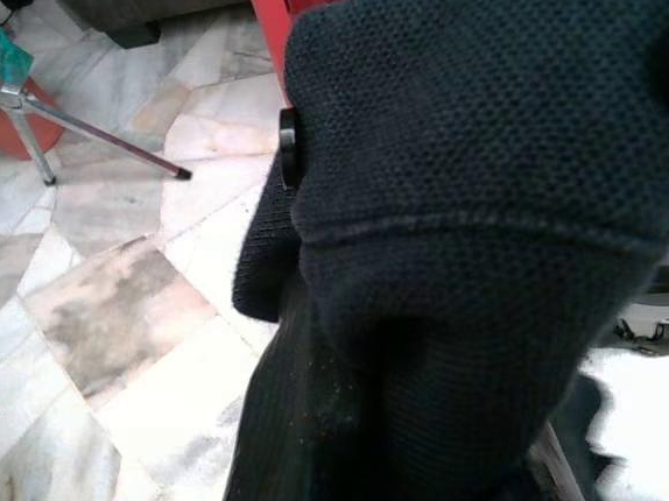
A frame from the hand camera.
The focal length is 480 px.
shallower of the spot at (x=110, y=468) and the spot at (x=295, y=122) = The spot at (x=295, y=122).
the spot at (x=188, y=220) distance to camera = 1060 mm.
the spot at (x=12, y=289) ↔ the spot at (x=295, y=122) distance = 1301 mm.
